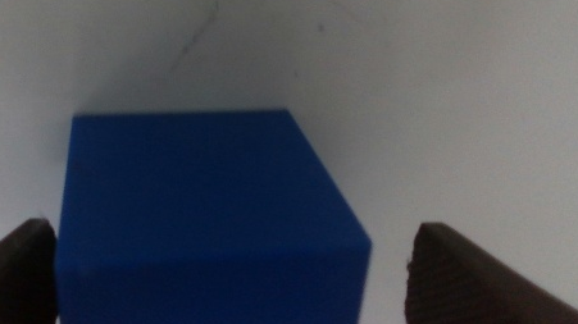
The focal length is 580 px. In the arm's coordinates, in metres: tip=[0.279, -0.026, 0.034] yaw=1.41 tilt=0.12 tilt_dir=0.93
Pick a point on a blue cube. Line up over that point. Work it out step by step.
Blue cube: pixel (213, 249)
Spot straight below the gripper: (236, 262)
Gap right in the image ~ -0.007 m
Gap up in the image ~ 0.016 m
Image right, in the arm's axes = (cos(yaw), sin(yaw)) = (cos(1.41), sin(1.41)) = (0.160, 0.987)
Image up, in the arm's axes = (-sin(yaw), cos(yaw)) = (-0.987, 0.160)
Move = gap right * image right + gap up * image up = -0.007 * (0.160, 0.987) + 0.016 * (-0.987, 0.160) = (-0.017, -0.004) m
New position = tip + move = (0.279, -0.026) + (-0.017, -0.004) = (0.262, -0.030) m
Length of the move = sqrt((-0.017)**2 + (-0.004)**2) = 0.017 m
Lined up already (within 0.02 m)? 0.017 < 0.02, so yes
